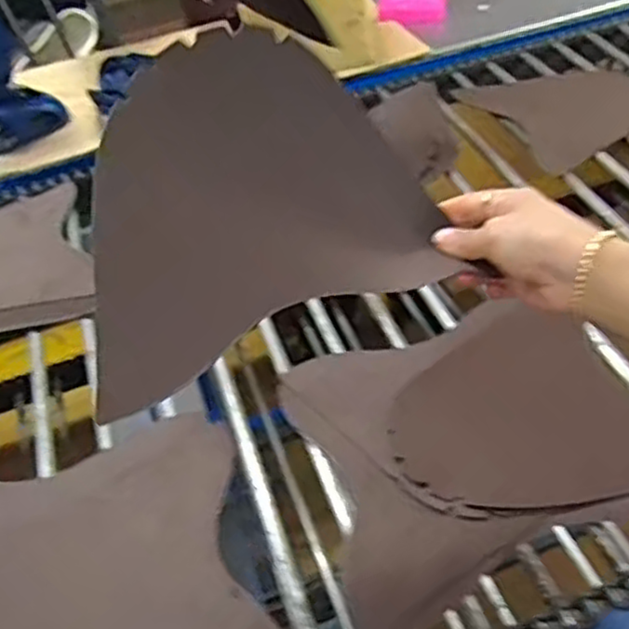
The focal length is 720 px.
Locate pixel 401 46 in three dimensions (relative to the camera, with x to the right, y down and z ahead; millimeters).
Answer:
(136, -394, 1128)

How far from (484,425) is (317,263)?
21.3cm

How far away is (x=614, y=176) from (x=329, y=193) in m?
0.501

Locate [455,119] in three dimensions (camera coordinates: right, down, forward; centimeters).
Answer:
(19.5, -26.0, 100.1)

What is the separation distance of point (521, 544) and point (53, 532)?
0.377 m

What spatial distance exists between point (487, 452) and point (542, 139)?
51.0 cm

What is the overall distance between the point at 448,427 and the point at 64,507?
32.8 cm

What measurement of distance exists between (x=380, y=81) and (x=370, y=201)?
0.666m

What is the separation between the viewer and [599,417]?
57.8cm

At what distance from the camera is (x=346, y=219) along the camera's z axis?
498mm

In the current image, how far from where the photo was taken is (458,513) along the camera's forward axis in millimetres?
538

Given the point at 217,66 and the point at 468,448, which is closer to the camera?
the point at 217,66

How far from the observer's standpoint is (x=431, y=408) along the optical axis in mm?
612

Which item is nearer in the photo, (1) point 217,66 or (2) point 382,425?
(1) point 217,66

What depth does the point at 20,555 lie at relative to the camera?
59.0 cm

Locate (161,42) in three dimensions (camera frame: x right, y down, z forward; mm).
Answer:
(-225, -408, 1213)

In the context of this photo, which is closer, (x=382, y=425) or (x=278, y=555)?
(x=278, y=555)

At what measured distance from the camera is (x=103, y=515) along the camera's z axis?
1.960 feet

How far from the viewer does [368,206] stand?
49.6 centimetres

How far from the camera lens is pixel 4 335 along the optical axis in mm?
810

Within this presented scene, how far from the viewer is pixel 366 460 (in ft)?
1.944
